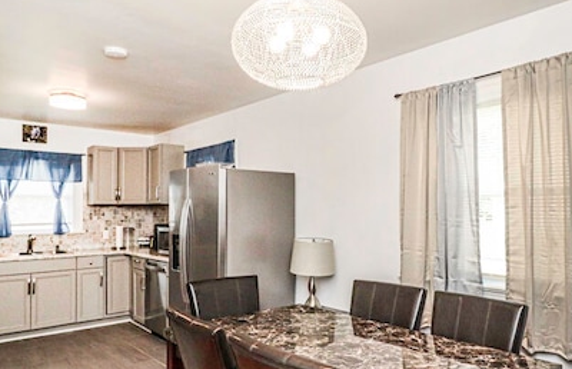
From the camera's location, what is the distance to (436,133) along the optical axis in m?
2.78

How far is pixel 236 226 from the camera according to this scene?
3.58 metres

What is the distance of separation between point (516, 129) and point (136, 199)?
14.9 ft

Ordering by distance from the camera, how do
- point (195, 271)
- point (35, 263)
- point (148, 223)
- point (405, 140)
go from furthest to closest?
point (148, 223) > point (35, 263) > point (195, 271) > point (405, 140)

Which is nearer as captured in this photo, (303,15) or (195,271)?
(303,15)

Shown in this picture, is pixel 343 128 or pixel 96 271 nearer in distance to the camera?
pixel 343 128

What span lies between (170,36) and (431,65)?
1.71 meters

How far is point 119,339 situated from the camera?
183 inches

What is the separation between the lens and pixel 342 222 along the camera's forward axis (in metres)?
3.45

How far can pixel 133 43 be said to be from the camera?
2926mm

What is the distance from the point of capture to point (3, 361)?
4008 mm

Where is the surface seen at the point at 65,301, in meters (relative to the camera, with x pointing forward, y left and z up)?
(4.91, 2.49, -1.32)

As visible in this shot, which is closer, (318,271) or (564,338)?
(564,338)

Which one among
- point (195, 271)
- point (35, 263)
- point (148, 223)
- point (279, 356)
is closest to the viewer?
point (279, 356)

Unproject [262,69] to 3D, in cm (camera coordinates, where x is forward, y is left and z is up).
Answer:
(180, 9, 47)

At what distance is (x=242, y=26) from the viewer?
1.64m

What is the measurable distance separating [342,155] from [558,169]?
5.14 feet

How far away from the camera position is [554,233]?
7.36 feet

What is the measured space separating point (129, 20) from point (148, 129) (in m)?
3.51

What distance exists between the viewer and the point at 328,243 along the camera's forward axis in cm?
337

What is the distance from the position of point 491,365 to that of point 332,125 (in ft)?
7.60

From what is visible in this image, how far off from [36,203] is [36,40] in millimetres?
3103

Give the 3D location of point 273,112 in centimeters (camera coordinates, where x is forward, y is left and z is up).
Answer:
(418, 11, 68)
